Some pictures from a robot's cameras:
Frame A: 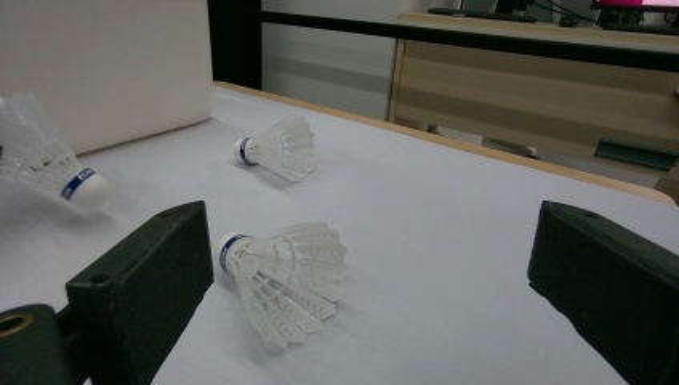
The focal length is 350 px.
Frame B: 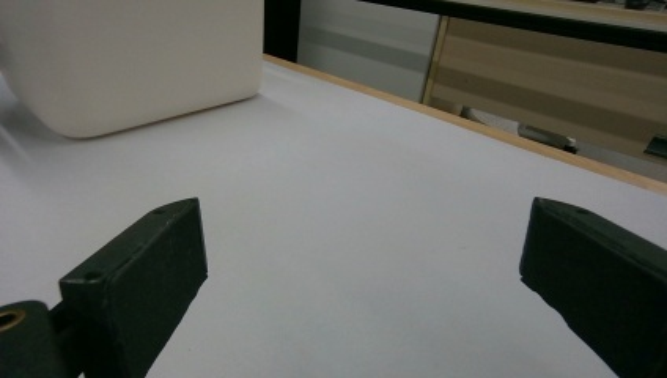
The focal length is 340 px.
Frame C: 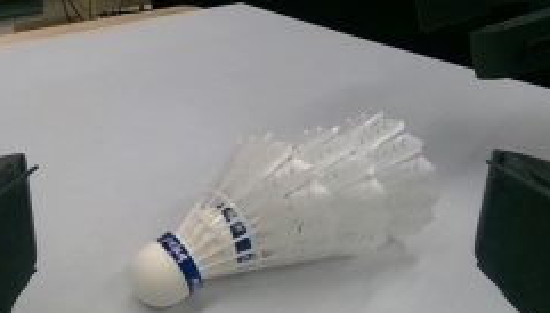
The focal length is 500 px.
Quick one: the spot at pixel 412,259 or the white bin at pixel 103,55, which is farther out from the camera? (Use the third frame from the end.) white bin at pixel 103,55
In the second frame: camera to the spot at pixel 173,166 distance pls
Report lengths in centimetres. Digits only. 29.6
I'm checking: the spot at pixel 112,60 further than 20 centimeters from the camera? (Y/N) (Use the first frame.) Y
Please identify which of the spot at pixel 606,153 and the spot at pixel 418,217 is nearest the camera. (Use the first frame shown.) spot at pixel 418,217
